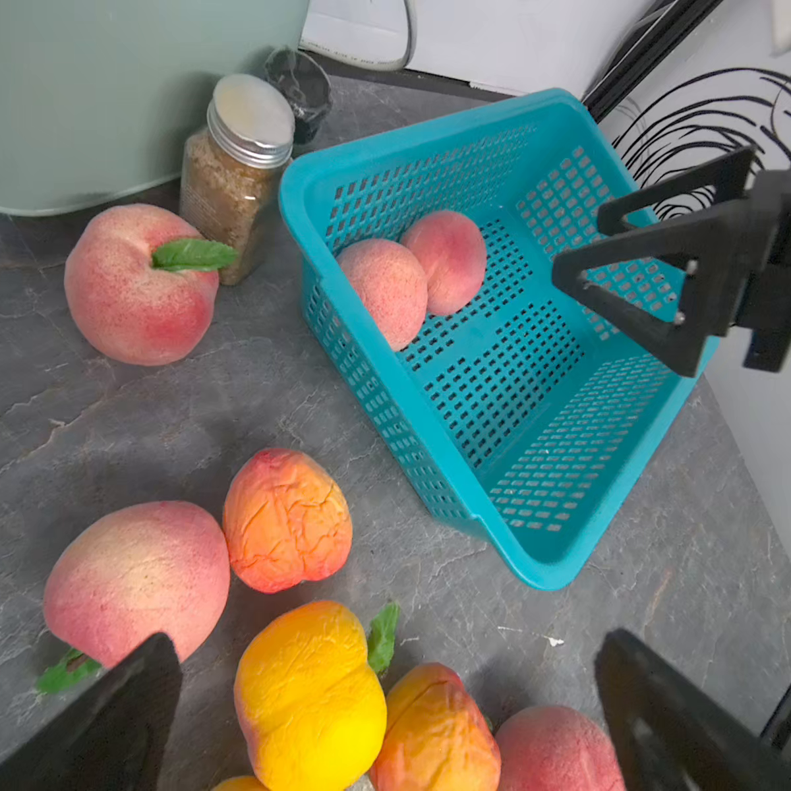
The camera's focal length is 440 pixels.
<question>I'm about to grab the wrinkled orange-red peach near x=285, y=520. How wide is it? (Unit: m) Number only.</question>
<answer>0.065</answer>
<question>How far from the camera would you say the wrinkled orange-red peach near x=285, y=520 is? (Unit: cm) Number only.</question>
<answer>22.3</answer>
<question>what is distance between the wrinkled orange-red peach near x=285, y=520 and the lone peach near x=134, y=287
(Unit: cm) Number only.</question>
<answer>13.0</answer>
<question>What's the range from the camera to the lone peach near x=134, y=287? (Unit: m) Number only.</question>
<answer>0.216</answer>
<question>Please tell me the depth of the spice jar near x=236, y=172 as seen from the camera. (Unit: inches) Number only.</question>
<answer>9.2</answer>
